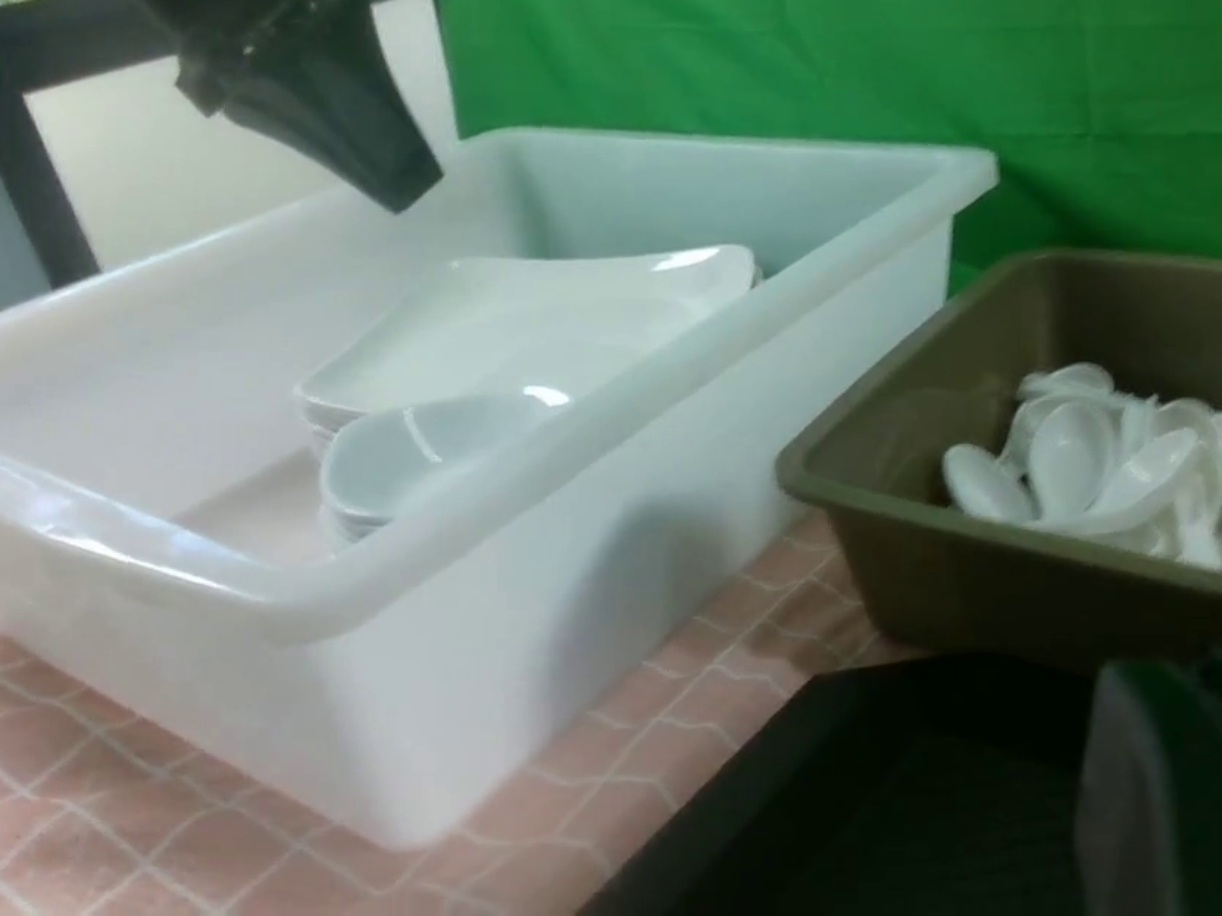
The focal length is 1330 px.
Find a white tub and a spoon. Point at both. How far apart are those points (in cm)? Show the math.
White tub: at (378, 668), depth ≈ 46.3 cm
Spoon: at (1071, 450), depth ≈ 64.8 cm
Difference in the image plane ≈ 30.0 cm
Depth difference = 64.8 − 46.3 = 18.5 cm
Total distance = √(difference in the image plane² + depth difference²) = √(30.0² + 18.5²) = 35.2 cm
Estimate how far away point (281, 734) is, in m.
0.513
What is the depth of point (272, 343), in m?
0.832
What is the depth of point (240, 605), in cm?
43.7
